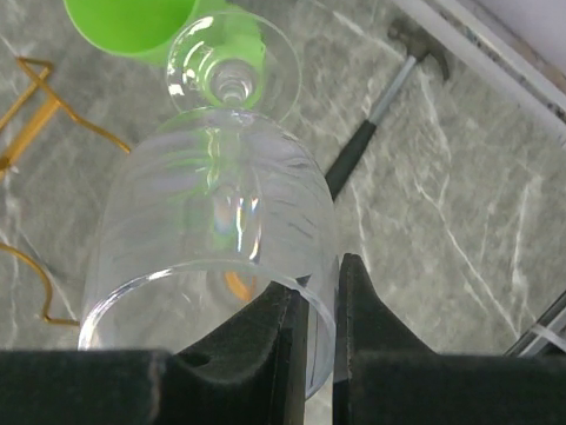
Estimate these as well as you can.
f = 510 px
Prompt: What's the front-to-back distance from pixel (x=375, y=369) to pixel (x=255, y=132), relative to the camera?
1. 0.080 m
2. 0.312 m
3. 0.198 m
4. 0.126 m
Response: 4. 0.126 m

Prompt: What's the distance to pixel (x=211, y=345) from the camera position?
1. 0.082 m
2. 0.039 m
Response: 1. 0.082 m

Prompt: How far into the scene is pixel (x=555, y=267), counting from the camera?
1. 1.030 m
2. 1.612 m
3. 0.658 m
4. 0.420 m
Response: 4. 0.420 m

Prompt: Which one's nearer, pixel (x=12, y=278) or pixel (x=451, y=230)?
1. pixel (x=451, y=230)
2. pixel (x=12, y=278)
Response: 1. pixel (x=451, y=230)

